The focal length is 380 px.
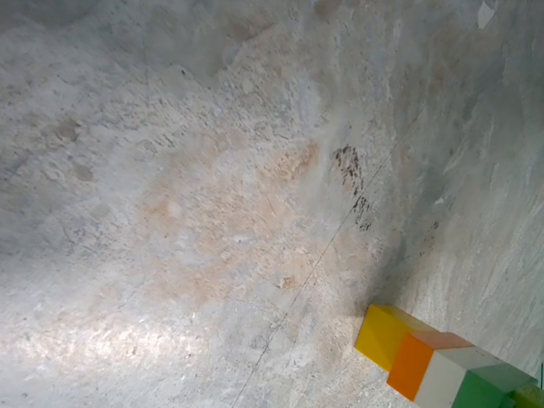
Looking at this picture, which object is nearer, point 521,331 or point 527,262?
point 527,262

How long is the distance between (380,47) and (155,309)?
162mm

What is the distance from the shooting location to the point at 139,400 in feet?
0.54

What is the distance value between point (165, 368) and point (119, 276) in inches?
1.94

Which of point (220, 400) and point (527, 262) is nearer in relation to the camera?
point (220, 400)

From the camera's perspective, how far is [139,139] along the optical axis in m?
0.14

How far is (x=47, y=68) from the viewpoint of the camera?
0.12m

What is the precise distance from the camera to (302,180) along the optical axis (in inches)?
7.63

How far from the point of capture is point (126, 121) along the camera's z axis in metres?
0.14

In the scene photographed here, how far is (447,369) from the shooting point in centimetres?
19.8

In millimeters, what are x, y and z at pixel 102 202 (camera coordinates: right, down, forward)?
(-60, 1, 140)

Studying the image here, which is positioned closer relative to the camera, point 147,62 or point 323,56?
point 147,62

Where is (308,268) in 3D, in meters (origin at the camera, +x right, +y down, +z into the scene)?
(0.021, 0.034, 0.210)

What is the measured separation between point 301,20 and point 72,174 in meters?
0.11

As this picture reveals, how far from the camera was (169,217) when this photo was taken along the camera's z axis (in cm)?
15.6

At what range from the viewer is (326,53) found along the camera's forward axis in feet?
0.61

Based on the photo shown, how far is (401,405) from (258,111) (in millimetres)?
286

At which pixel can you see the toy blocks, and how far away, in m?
(461, 383), 0.191 m
